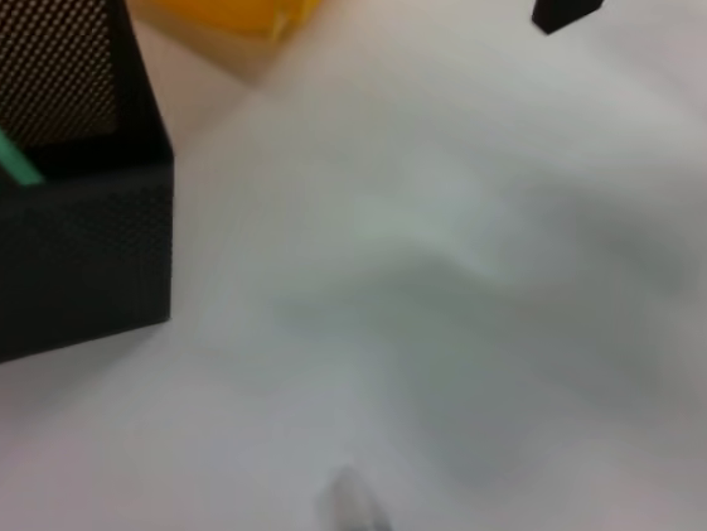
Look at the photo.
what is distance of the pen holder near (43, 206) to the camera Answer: It's 15.5 centimetres away.
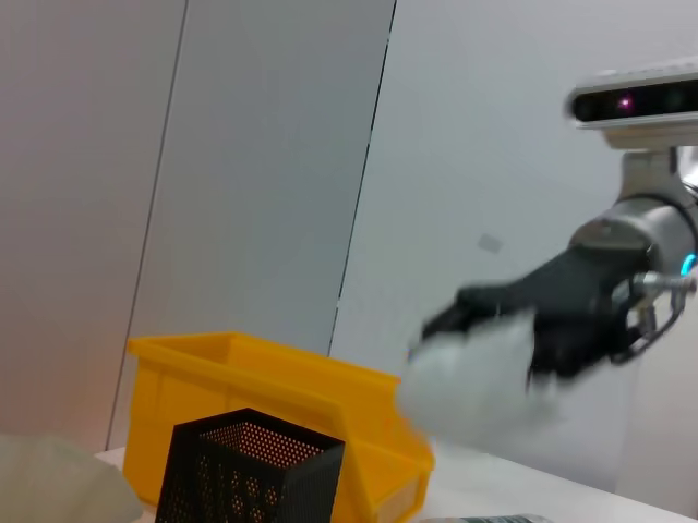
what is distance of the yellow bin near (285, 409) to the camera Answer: It's 44.9 centimetres away.
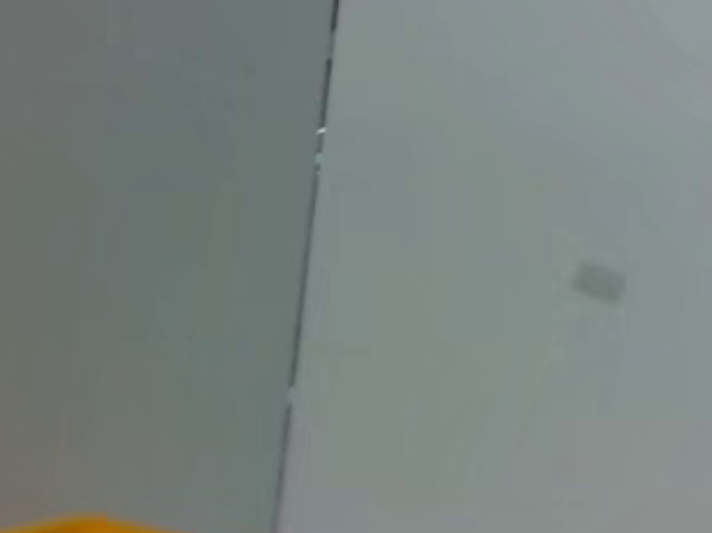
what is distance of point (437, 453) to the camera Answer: It's 96.5 centimetres away.
